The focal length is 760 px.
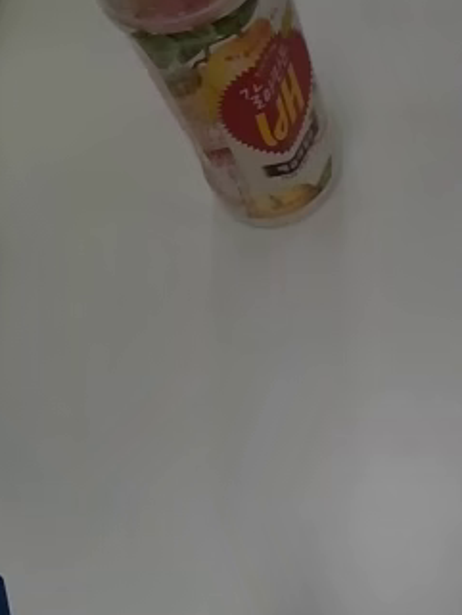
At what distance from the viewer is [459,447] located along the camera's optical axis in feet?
1.06

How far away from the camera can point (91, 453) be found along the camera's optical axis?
1.238 feet

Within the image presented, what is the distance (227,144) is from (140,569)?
7.76 inches

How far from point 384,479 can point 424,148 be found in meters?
0.17

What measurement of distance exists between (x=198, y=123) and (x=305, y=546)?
189 mm

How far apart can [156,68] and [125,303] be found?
0.14 m

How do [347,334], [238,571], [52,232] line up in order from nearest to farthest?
1. [238,571]
2. [347,334]
3. [52,232]

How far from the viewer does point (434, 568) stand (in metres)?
0.31

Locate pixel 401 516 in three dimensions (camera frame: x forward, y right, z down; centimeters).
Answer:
(32.1, 7.5, 9.2)

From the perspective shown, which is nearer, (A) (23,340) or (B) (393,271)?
(B) (393,271)

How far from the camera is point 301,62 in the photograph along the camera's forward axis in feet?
1.05

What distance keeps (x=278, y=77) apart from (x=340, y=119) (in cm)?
10.6

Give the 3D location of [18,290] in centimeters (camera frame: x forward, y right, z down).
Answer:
(42.8, -11.6, -0.8)

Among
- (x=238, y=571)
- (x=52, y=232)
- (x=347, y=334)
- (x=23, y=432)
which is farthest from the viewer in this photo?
(x=52, y=232)

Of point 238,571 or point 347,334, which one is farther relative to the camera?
point 347,334

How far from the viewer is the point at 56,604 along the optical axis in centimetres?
35.3

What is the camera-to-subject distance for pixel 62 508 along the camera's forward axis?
1.216 ft

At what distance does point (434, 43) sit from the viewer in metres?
0.41

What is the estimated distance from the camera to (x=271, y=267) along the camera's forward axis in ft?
1.27

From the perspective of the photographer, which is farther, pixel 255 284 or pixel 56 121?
pixel 56 121

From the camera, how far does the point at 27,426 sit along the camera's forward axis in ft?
1.29

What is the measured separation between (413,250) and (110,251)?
0.533 feet

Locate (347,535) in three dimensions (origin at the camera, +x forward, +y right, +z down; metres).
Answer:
(0.325, 0.052, 0.102)
